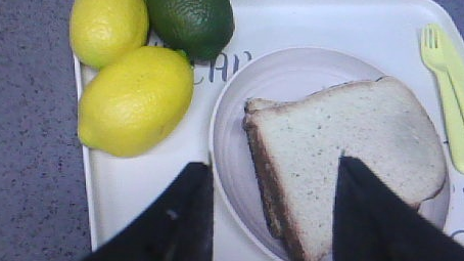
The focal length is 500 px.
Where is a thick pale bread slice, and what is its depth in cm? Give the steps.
Location: (372, 122)
Edge pixels: (261, 189), (441, 147)
Apparent size = sqrt((441 - 261)^2 + (189 - 147)^2) = 185 px
Actual size: about 14.1 cm
Distance = focal length * actual size / apparent size = 500 * 14.1 / 185 = 38.1 cm
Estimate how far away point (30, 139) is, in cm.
34.0
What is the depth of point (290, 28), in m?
0.476
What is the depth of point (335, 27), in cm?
49.5
